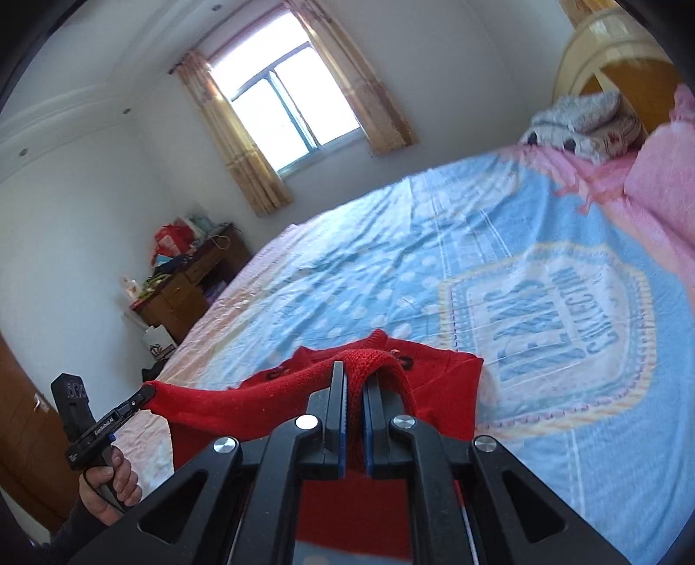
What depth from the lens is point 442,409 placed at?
0.237 metres

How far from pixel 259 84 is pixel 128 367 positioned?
8.418ft

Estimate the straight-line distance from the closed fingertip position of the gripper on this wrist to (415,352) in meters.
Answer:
0.219

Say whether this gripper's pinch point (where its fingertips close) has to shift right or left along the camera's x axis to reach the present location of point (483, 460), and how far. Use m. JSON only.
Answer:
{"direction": "right", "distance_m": 0.037}

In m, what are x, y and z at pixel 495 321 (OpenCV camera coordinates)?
(0.189, 0.031, 0.310)

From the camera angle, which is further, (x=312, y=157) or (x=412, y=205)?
(x=312, y=157)

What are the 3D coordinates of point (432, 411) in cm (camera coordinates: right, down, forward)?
(8.3, 11.3, 24.0)

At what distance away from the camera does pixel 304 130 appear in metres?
1.825

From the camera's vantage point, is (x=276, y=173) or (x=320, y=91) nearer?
(x=320, y=91)

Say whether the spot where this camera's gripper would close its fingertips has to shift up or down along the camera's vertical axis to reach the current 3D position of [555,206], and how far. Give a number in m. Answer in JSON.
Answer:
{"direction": "up", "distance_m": 0.233}

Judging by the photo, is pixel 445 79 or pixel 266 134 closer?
pixel 445 79

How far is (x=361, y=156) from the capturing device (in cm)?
183.0

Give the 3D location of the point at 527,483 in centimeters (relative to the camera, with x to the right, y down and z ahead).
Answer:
(4.7, 4.9, 4.6)

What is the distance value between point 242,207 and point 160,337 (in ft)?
4.504

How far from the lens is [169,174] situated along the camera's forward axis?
2099mm

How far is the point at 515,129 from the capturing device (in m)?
1.357

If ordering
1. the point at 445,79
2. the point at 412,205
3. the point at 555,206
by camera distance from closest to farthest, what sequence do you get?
1. the point at 555,206
2. the point at 412,205
3. the point at 445,79

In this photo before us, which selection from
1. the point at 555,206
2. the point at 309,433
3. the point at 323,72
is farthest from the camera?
the point at 323,72

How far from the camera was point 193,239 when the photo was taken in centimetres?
219.7

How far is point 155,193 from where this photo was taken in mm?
2039

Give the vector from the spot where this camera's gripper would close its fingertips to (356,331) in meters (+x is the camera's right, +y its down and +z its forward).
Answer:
(0.010, 0.020, 0.312)

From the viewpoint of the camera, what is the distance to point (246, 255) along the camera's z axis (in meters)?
2.447

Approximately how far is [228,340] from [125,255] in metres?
1.984

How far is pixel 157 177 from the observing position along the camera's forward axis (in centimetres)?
206.3

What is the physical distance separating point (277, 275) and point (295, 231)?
1.785 feet

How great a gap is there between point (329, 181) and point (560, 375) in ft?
6.866

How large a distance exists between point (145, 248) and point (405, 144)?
2.357 meters
